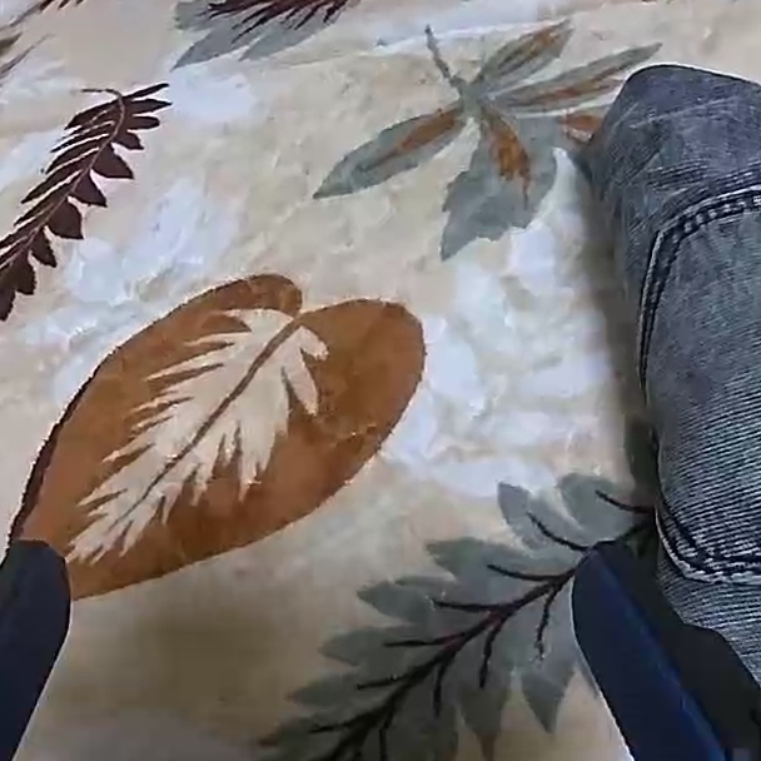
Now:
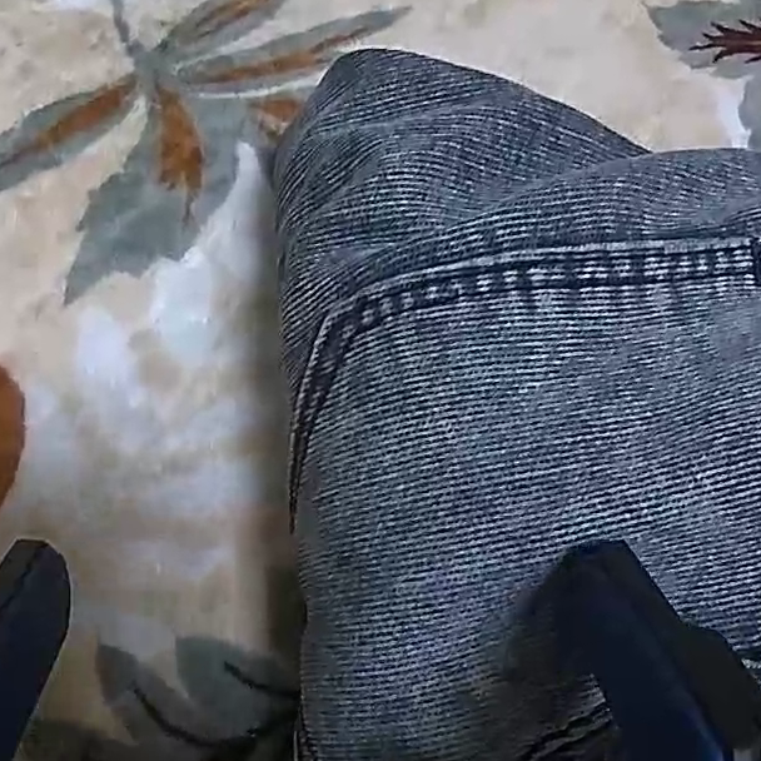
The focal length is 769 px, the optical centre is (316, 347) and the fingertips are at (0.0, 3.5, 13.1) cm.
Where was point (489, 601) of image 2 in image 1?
out of view
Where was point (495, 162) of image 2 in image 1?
[750, 133]
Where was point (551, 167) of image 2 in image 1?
out of view
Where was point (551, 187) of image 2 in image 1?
out of view
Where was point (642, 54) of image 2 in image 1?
out of view
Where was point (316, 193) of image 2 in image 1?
[635, 161]
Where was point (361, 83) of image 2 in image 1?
[651, 90]
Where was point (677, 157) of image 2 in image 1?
out of view
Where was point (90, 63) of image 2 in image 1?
[422, 93]
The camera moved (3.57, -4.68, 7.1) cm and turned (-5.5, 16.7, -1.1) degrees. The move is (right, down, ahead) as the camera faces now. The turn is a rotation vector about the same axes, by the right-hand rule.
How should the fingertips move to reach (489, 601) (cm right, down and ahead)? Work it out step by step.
Match in image 1: out of view, so can't triangulate
Depth ≈ 12.0 cm
Right of the camera ≈ 2.9 cm
Down from the camera ≈ 4.2 cm
From the fingertips = (right, down, depth) - fingertips = (2.9, 4.2, 12.0) - (0.0, 3.5, 13.1) = (2.9, 0.7, -1.1) cm
Between the fingers? maybe
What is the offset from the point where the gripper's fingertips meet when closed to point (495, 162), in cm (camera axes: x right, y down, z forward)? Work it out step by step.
Match in image 1: (750, 133)
Lens distortion: too large to triangulate
Depth ≈ 15.9 cm
Right of the camera ≈ 3.8 cm
Down from the camera ≈ -4.0 cm
From the fingertips = (right, down, depth) - fingertips = (3.8, -4.0, 15.9) - (0.0, 3.5, 13.1) = (3.8, -7.5, 2.8) cm
Between the fingers? no
